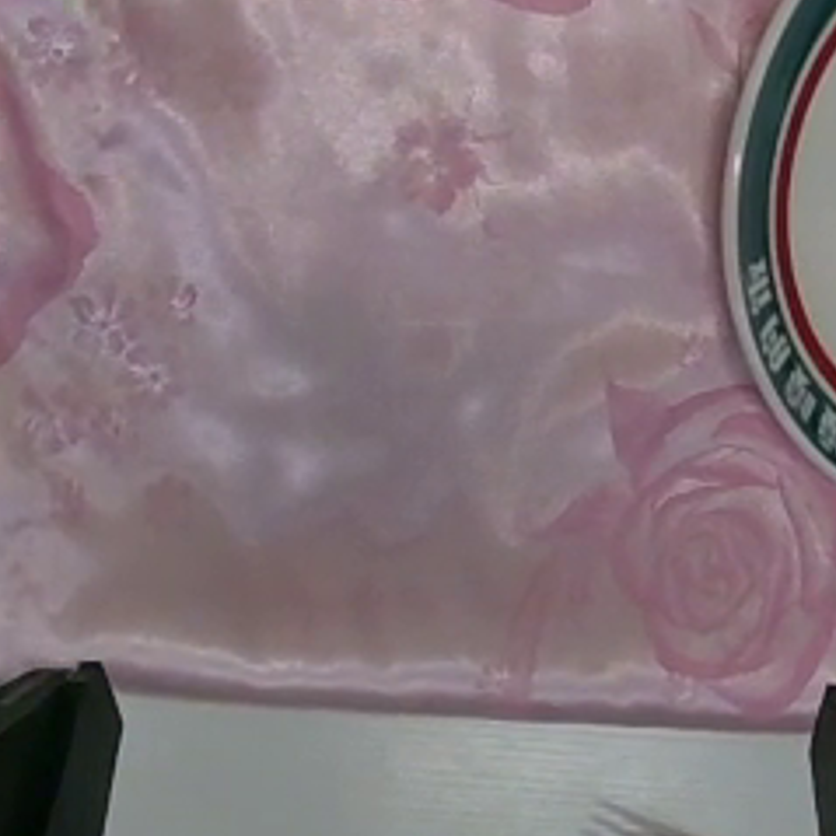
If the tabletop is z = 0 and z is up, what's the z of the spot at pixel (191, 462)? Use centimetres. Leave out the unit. 0.0
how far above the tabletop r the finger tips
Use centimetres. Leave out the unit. 22.9
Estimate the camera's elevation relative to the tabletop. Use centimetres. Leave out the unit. 35.9
